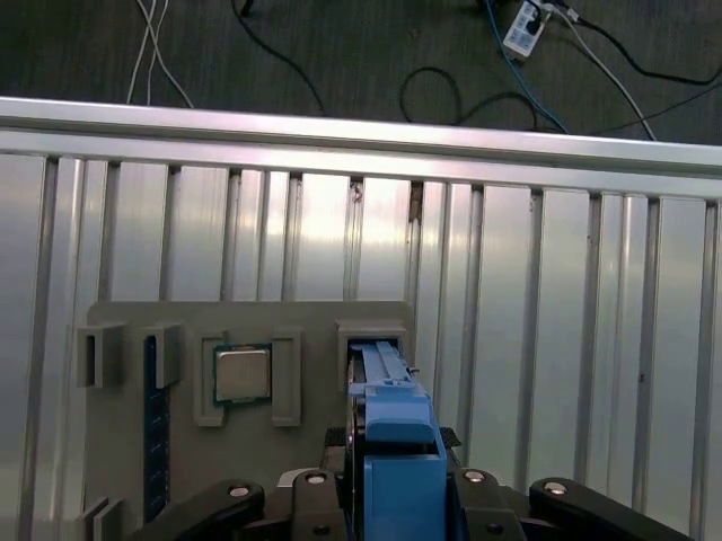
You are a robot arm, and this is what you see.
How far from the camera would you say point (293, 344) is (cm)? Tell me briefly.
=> Looks like 27.6 centimetres.
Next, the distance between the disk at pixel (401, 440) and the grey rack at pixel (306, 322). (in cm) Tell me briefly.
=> They're about 16.9 centimetres apart.
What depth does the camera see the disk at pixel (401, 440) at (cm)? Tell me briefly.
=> That's 11.9 centimetres.
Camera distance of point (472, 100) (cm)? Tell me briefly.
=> The camera is 114.9 centimetres from point (472, 100).
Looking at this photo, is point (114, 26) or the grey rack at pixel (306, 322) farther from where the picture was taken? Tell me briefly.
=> That would be point (114, 26).
